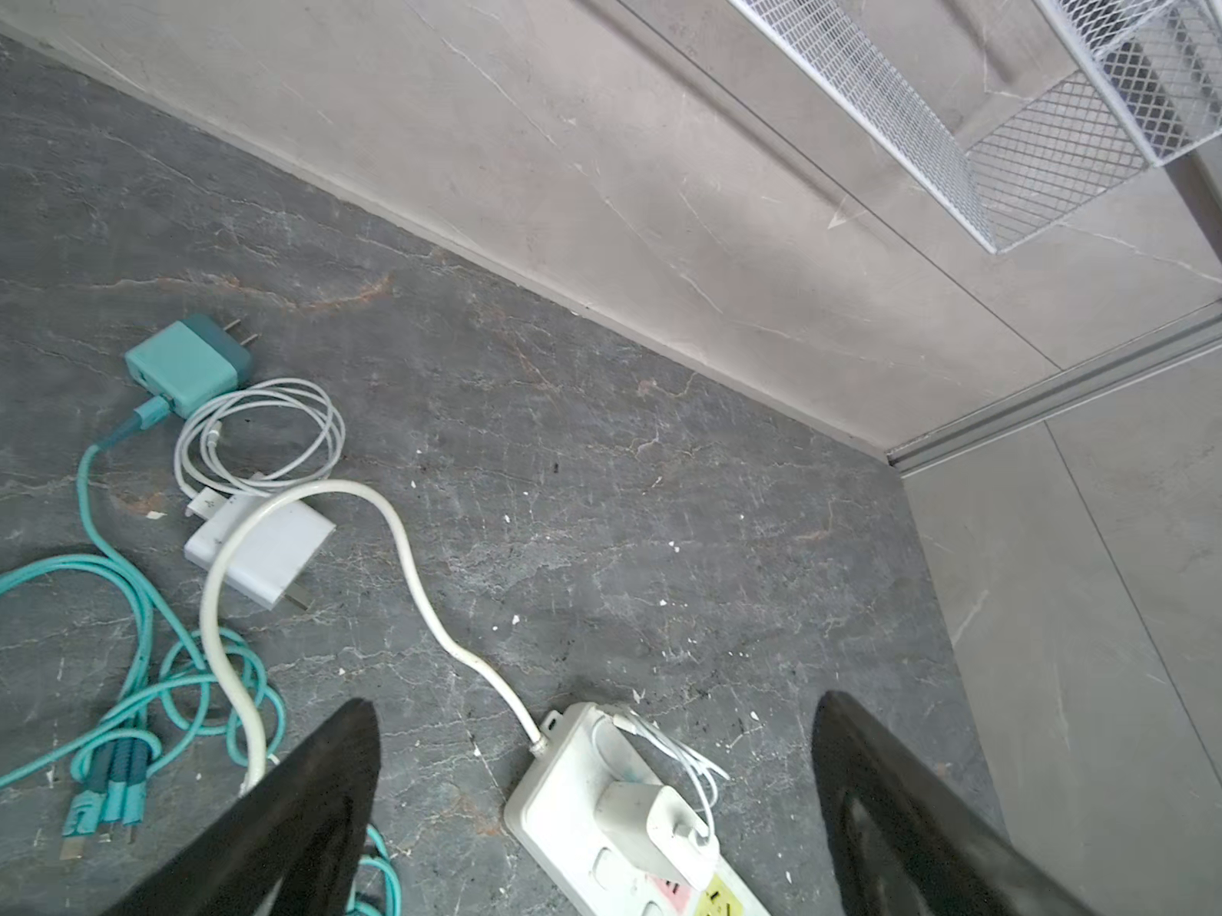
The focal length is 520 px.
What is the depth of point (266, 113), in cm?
40.0
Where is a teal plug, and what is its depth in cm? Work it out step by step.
Position in the image: (187, 372)
Edges: (168, 327), (211, 399)
Span in pixels = √((211 - 168)² + (399 - 327)²) = 84 px
Physical span ≈ 4.6 cm
Distance = focal length · physical span / span in pixels = 520 · 4.6 / 84 = 28.5 cm
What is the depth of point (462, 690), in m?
0.33
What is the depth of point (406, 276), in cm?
43.5
